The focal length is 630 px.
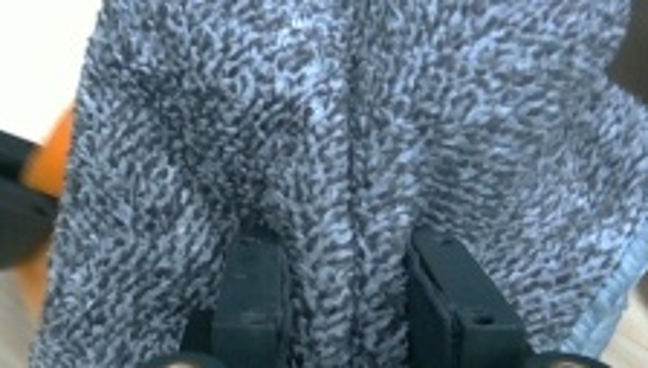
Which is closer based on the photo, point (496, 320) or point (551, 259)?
point (496, 320)

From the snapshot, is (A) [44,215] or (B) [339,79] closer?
(B) [339,79]

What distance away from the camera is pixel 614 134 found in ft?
0.33

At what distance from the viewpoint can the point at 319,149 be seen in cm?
8.0

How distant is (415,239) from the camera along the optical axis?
88 mm

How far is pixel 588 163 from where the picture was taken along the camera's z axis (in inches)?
3.90

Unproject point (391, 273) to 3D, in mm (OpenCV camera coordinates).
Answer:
(9, 12, 84)

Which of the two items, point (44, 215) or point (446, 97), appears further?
point (44, 215)

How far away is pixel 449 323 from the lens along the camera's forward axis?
0.07 m

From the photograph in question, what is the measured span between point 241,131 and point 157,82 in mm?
14

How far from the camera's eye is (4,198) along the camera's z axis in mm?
134

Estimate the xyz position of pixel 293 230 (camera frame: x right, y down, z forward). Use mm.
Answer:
(-4, 6, 81)

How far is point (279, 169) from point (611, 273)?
54mm

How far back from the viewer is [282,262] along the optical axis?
0.08m

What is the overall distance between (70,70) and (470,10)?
193mm

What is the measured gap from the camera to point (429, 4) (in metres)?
0.09

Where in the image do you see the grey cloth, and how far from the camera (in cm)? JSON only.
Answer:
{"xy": [354, 105], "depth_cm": 8.5}

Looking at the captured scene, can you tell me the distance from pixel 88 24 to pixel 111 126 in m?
0.19
